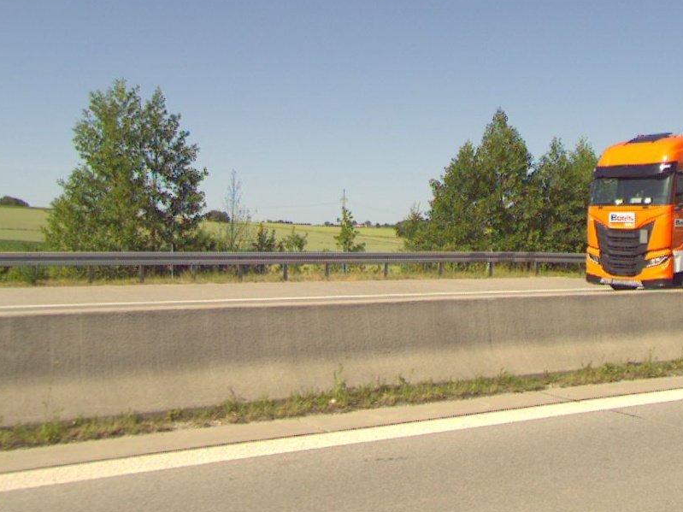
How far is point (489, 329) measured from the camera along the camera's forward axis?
8.27 metres

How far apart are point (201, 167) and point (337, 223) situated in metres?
5.33

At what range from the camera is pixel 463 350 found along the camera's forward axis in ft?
26.2

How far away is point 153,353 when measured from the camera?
6454mm

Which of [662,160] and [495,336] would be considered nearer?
[495,336]

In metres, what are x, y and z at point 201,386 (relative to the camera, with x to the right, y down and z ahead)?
(-1.09, 0.98, 6.55)

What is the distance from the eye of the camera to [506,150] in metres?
32.3

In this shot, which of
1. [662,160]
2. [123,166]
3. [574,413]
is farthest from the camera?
[123,166]

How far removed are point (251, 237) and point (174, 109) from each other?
15.7ft

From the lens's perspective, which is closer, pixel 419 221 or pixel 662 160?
pixel 662 160

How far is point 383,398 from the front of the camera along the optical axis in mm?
7018

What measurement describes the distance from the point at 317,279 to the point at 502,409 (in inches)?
575

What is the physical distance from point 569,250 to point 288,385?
23.4m

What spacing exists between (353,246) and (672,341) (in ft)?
66.6

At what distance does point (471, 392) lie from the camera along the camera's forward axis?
24.0 ft

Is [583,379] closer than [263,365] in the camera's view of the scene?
No

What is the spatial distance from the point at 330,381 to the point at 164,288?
11499mm

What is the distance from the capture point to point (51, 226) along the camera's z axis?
24.0 metres

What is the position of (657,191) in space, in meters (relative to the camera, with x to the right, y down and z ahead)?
(8.43, -1.68, 22.71)

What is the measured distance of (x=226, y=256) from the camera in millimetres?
22071

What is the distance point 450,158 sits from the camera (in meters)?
33.7

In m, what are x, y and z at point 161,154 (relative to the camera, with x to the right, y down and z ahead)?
(-5.49, -2.97, 25.30)

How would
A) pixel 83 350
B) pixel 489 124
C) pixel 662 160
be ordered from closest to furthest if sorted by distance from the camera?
1. pixel 83 350
2. pixel 662 160
3. pixel 489 124
